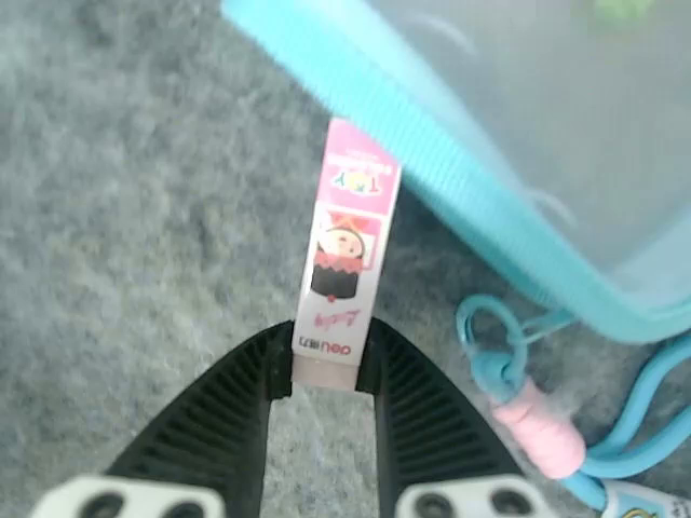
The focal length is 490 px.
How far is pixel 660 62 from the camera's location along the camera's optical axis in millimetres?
116

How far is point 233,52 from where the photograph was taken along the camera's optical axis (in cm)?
11.9

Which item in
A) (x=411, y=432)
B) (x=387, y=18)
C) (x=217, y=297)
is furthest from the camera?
(x=217, y=297)

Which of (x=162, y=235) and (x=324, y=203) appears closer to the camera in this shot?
(x=324, y=203)

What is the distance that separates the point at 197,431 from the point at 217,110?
7.7 centimetres

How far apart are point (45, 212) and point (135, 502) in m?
0.090

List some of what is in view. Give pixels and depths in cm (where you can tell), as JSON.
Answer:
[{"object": "pouch", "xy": [464, 194]}, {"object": "blue cord", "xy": [499, 349]}, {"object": "pink eraser", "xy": [343, 260], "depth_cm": 10.6}, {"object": "pink charm", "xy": [537, 430], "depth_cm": 13.5}]

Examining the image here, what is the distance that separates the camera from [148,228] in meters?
0.131

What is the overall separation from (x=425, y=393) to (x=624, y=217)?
7.2cm

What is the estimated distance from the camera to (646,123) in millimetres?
120

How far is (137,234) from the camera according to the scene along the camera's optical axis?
5.19 inches

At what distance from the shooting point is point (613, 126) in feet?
0.395

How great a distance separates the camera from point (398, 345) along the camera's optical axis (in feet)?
0.377

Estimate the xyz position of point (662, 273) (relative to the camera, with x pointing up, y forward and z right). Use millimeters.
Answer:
(-4, 131, 82)

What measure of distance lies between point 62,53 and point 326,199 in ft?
0.256

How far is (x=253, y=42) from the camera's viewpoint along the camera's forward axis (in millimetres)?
118

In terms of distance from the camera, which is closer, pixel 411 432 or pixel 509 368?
pixel 411 432

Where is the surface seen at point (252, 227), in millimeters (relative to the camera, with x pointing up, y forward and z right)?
(9, 130, -28)
